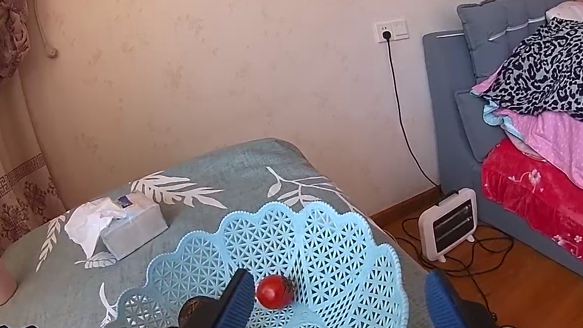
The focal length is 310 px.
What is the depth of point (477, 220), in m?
1.404
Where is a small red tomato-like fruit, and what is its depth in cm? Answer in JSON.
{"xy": [274, 291], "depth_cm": 21.5}
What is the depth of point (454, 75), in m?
1.292
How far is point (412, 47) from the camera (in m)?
1.295
